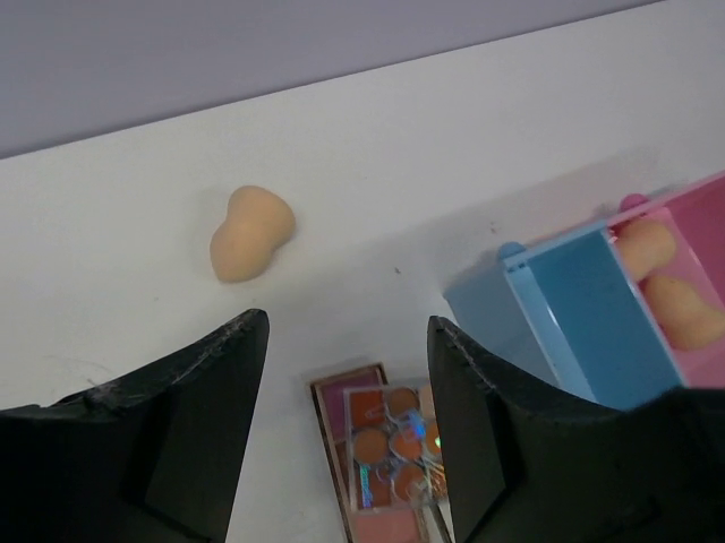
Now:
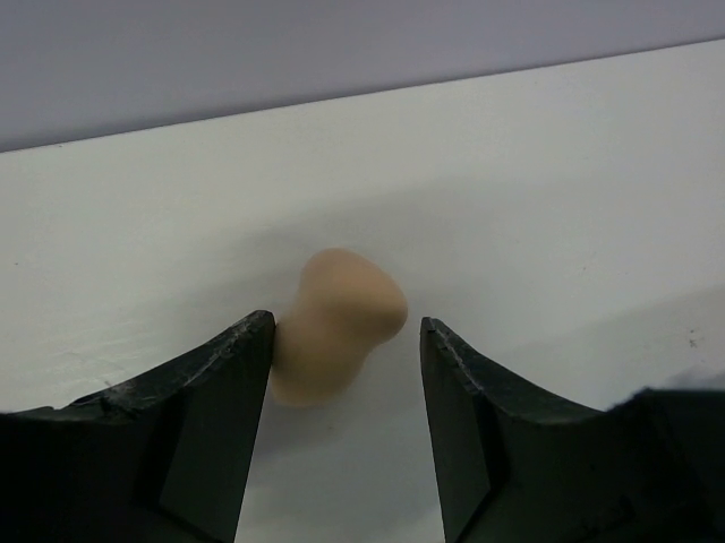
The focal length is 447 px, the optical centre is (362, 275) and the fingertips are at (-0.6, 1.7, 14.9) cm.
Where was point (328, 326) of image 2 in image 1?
[246, 232]
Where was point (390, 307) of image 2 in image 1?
[284, 220]
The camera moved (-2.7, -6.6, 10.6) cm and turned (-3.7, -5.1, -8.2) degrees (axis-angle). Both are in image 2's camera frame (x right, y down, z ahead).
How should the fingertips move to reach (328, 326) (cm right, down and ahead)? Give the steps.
Same point in image 1: (246, 232)
Lens distortion: small
Corrected for the turn = (246, 232) rotated by (3.7, 5.1, 8.2) degrees = (296, 191)
Disparity in y = 191 - 326 = -135 px
Pixels from centre = 191 - 275 = -84 px
Depth = (focal length · move down - pixels from centre · move ahead) / disparity = (447 · (-6.6) - (-84) · 10.6) / (-135) = (-2950.2 - (-890.4)) / (-135) = -2059.8 / (-135) = 15.3 cm
Right of the camera = (x - centre x) · depth / focal length = (328 - 362) · 15.3 / 447 = -1.2 cm
Down from the camera = (y - centre y) · depth / focal length = (326 - 275) · 15.3 / 447 = 1.7 cm
From the fingertips = (right, down, depth) - fingertips = (-1.2, 1.7, 15.3) - (-0.6, 1.7, 14.9) = (-0.6, 0.0, 0.4) cm
Would closing now pinch that exact spot? yes
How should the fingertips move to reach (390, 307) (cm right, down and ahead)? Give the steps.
Same point in image 1: (284, 220)
Lens distortion: small
Corrected for the turn = (284, 220) rotated by (3.7, 5.1, 8.2) degrees = (334, 183)
Disparity in y = 183 - 307 = -124 px
Pixels from centre = 183 - 275 = -92 px
Depth = (focal length · move down - pixels from centre · move ahead) / disparity = (447 · (-6.6) - (-92) · 10.6) / (-124) = (-2950.2 - (-975.2)) / (-124) = -1975 / (-124) = 15.9 cm
Right of the camera = (x - centre x) · depth / focal length = (390 - 362) · 15.9 / 447 = 1.0 cm
Down from the camera = (y - centre y) · depth / focal length = (307 - 275) · 15.9 / 447 = 1.1 cm
From the fingertips = (right, down, depth) - fingertips = (1.0, 1.1, 15.9) - (-0.6, 1.7, 14.9) = (1.6, -0.6, 1.0) cm
Would closing now pinch that exact spot? maybe
